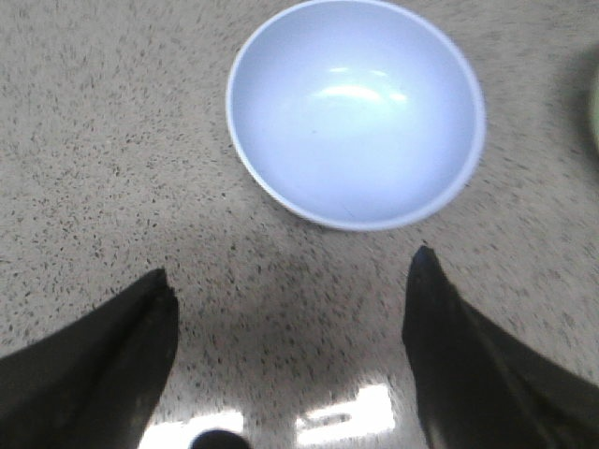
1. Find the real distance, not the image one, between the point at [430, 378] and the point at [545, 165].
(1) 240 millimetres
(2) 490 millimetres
1
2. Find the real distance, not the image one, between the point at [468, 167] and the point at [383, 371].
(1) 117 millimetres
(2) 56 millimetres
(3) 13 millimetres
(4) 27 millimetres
1
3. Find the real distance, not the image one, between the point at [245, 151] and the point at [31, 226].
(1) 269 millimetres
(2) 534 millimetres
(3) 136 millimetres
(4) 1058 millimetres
3
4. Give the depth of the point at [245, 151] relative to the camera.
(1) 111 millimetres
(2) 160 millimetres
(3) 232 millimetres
3
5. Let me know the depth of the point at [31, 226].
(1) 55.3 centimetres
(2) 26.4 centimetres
2
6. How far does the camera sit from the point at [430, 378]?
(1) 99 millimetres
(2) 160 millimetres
1
